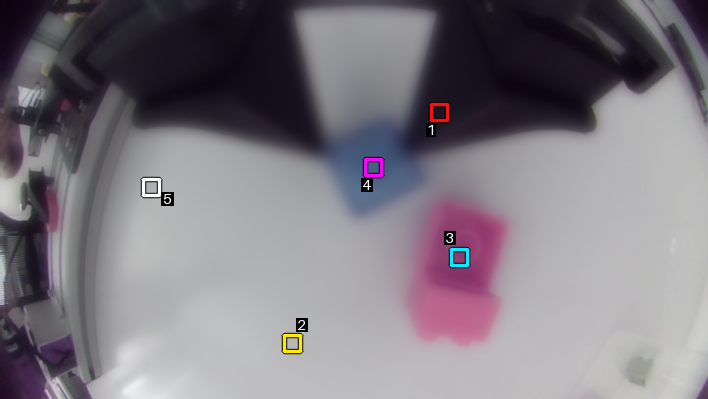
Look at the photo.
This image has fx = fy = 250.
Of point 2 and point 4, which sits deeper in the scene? point 2
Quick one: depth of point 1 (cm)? 6.8 cm
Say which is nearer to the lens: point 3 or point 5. point 3
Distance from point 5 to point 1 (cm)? 17.0 cm
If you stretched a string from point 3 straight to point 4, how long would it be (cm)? 4.9 cm
